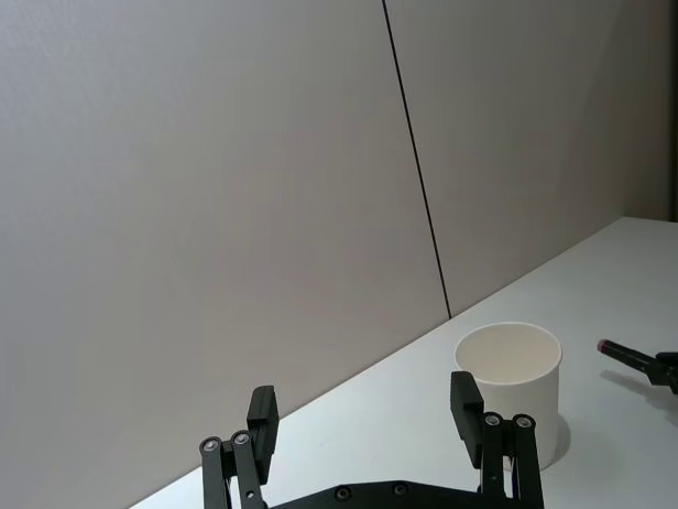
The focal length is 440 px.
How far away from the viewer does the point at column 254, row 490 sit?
Roughly 5.7 in.
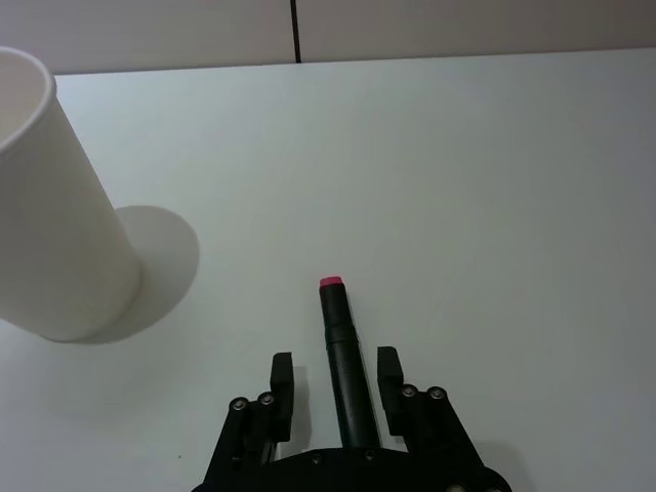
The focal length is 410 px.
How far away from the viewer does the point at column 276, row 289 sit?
Roughly 10.2 in.
